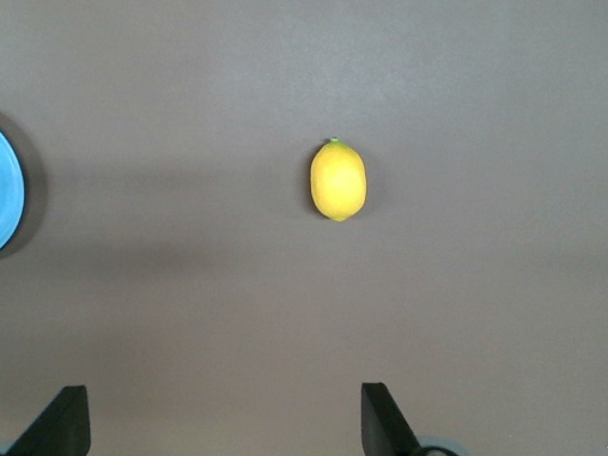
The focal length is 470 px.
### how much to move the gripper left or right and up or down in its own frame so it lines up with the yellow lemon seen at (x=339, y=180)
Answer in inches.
4.0 inches right, then 2.6 inches up

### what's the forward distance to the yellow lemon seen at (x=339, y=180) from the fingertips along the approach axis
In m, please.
0.344 metres

